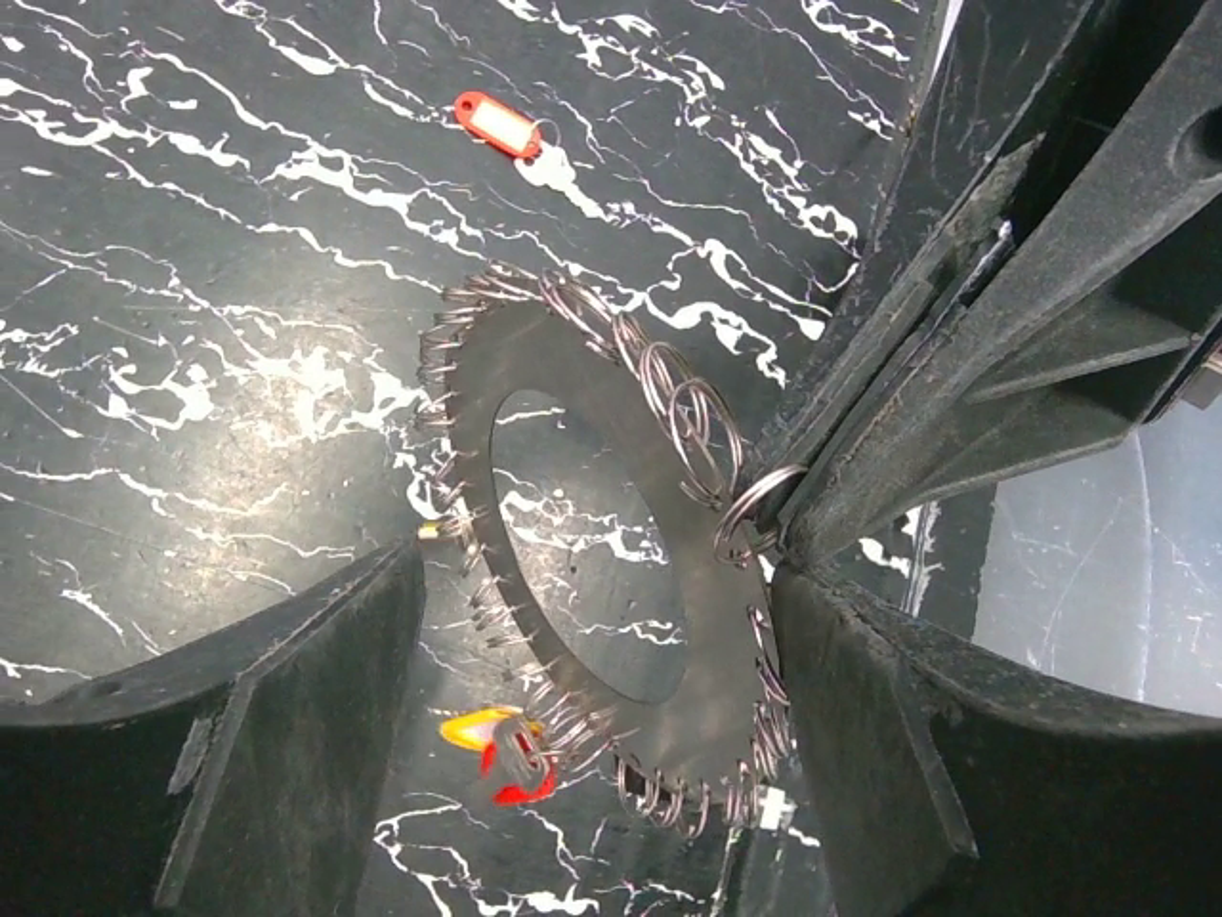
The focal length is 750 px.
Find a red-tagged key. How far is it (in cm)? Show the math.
Pixel: (501, 130)
Edges: (455, 100), (541, 149)
Apparent size = √((541 − 455)² + (149 − 100)²) = 99 px
Actual size ≈ 5.1 cm
Distance from the camera = focal length × actual size ÷ apparent size = 750 × 5.1 ÷ 99 = 38.6 cm
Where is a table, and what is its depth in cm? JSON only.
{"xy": [172, 230], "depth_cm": 33.3}
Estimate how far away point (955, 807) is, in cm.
7.0
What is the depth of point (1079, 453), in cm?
14.4
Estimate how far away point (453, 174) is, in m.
0.388
